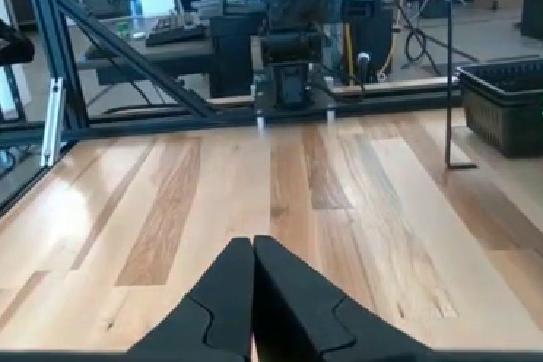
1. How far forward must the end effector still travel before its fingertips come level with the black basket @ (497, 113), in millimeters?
345 millimeters
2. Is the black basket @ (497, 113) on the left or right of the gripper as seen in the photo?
right
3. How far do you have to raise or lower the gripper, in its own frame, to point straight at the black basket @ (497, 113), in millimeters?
down 45 millimeters
